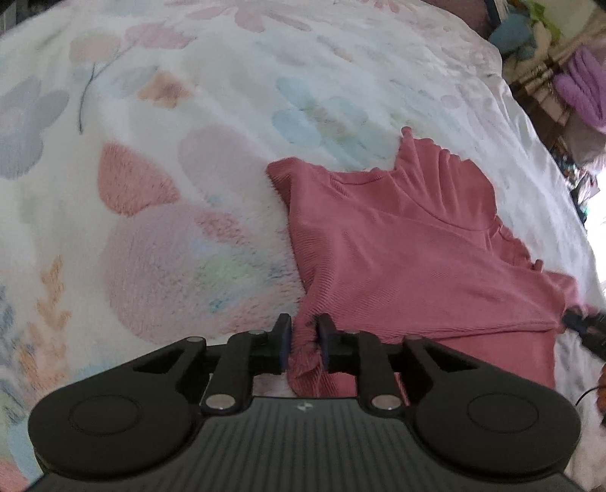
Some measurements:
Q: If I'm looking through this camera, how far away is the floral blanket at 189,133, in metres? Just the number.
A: 0.216
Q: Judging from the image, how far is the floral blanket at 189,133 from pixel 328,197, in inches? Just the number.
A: 5.3
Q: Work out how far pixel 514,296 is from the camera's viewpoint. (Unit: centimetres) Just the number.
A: 27.6
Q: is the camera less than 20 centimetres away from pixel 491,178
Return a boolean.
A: false
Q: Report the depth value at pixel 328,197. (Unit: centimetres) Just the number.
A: 23.8
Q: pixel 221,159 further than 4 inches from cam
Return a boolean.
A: true
